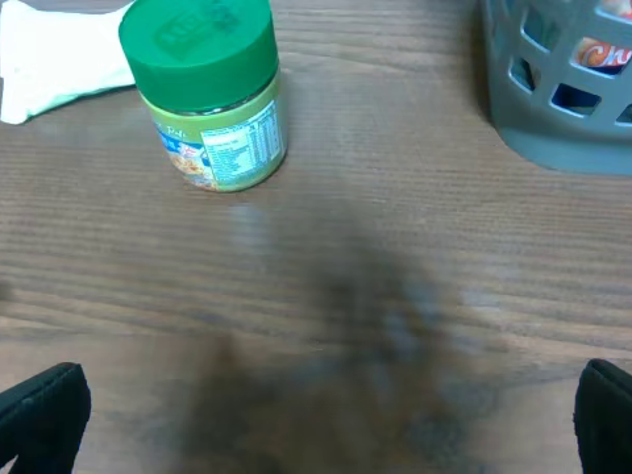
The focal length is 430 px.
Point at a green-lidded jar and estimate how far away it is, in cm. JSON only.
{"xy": [199, 44], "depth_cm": 17.5}
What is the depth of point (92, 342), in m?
0.197
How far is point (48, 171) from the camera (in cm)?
25.3
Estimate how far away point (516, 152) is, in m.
0.237
